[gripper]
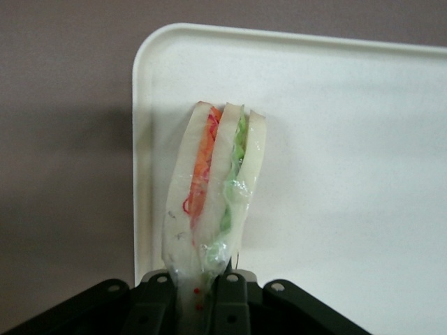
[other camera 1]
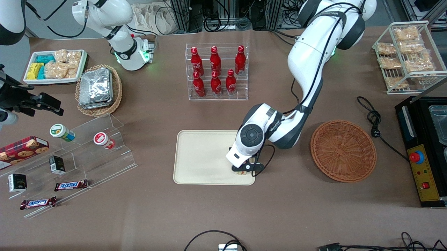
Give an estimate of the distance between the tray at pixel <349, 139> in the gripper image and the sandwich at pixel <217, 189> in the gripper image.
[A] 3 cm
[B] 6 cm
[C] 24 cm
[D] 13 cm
D

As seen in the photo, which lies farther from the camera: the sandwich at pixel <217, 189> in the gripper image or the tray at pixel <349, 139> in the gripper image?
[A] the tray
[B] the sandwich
A

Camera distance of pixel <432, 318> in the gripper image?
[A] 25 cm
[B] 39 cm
A

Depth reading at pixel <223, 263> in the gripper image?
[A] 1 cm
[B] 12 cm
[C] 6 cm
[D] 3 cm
B

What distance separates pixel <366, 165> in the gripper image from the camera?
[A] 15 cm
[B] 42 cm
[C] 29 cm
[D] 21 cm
D

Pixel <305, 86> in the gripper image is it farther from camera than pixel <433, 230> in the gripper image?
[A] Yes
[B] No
B

